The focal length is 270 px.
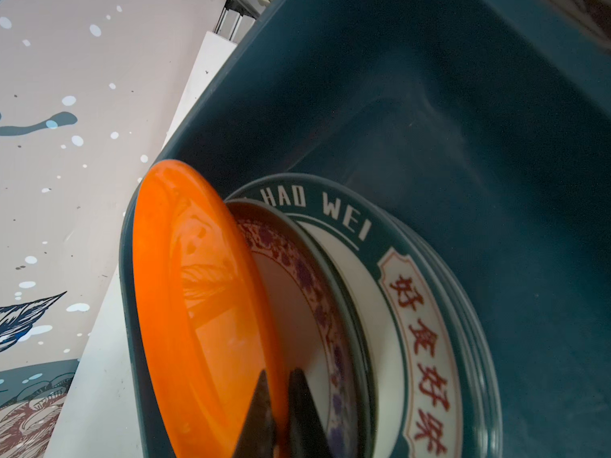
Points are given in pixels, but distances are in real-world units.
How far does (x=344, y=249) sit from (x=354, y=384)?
0.05m

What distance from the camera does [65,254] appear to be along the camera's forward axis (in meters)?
0.33

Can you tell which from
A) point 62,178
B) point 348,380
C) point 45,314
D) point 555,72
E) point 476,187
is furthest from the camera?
point 45,314

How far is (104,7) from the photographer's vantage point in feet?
0.75

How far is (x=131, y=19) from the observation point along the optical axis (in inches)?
9.67

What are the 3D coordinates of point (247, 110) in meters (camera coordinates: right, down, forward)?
(-0.035, -0.067, 0.159)

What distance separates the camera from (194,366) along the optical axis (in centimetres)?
15.2

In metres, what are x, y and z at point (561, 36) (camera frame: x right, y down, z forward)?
(0.062, -0.044, 0.072)

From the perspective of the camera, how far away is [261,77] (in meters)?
0.15

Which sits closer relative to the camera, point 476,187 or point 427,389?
point 427,389

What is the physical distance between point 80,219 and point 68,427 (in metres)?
0.36

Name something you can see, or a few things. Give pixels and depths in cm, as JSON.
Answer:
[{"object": "teal-rimmed lettered plate", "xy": [419, 303], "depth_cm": 10.5}]

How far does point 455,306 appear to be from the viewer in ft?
0.34

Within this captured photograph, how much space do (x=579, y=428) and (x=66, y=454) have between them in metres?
0.64

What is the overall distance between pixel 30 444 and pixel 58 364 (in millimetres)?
212

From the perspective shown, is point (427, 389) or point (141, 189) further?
point (141, 189)

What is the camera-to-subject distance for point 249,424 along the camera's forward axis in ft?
0.23

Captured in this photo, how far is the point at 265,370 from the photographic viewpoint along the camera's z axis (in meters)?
0.08
